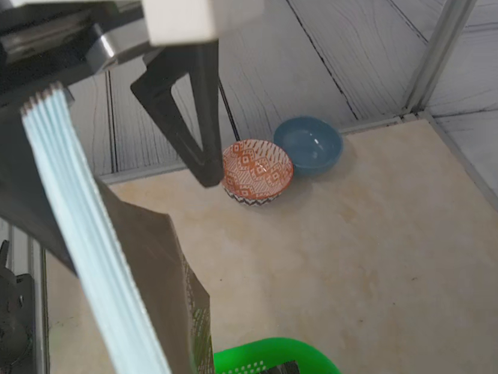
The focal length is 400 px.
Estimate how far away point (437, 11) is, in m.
0.645
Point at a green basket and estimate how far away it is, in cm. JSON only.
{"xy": [254, 357], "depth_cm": 42.6}
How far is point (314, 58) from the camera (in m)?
0.654
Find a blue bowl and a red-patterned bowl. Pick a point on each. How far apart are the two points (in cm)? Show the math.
Blue bowl: at (306, 136), depth ≈ 67.9 cm
Red-patterned bowl: at (258, 166), depth ≈ 62.3 cm
Difference in the image plane ≈ 10.6 cm
Depth difference = 67.9 - 62.3 = 5.6 cm
Straight-line distance = sqrt(difference in the image plane^2 + depth difference^2) = sqrt(10.6^2 + 5.6^2) = 12.0 cm
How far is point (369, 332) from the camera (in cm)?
52.3
